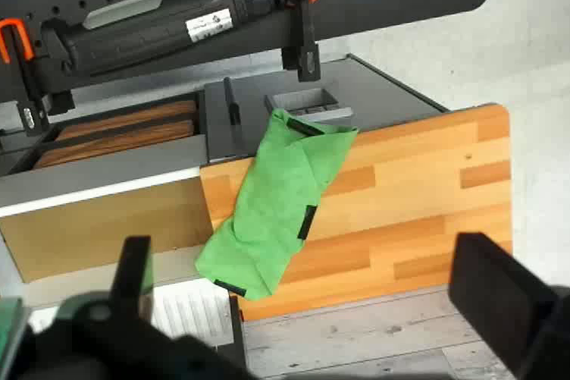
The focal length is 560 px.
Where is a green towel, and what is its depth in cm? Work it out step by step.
Position in the image: (250, 249)
Opposite edges: (232, 287), (316, 124)
Span in the image = √((316 - 232)² + (287 - 124)²) = 183 px
Physical span ≈ 25.4 cm
Distance = focal length · physical span / span in the image = 560 · 25.4 / 183 = 77.7 cm
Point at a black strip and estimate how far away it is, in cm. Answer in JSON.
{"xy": [311, 208], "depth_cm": 73.5}
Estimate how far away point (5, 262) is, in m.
0.874
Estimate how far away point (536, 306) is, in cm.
12.4
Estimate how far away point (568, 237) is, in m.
1.380
